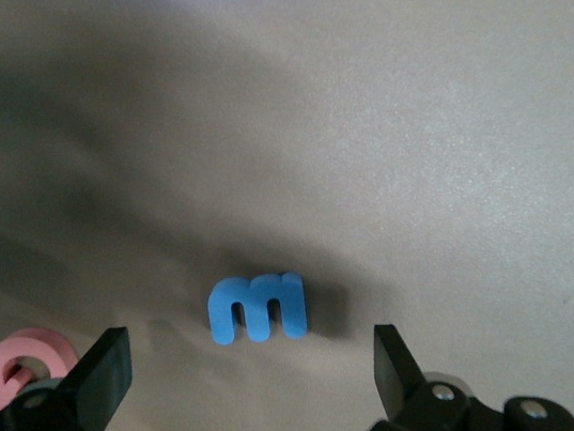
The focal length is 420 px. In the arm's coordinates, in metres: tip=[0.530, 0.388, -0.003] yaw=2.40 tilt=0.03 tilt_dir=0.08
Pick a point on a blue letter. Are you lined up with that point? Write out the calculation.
Blue letter: at (252, 294)
Where the gripper would land: (253, 332)
Gap right in the image ≈ 0.002 m
Gap up in the image ≈ 0.019 m
Image right, in the arm's axes = (cos(yaw), sin(yaw)) = (cos(2.40), sin(2.40)) = (-0.737, 0.675)
Image up, in the arm's axes = (-sin(yaw), cos(yaw)) = (-0.675, -0.737)
Move = gap right × image right + gap up × image up = 0.002 × (-0.737, 0.675) + 0.019 × (-0.675, -0.737) = (-0.014, -0.013) m
New position = tip + move = (0.530, 0.388) + (-0.014, -0.013) = (0.516, 0.375) m
Distance to move = √((-0.014)² + (-0.013)²) = 0.019 m
Lined up (within 0.02 m)? 0.019 < 0.02, so yes
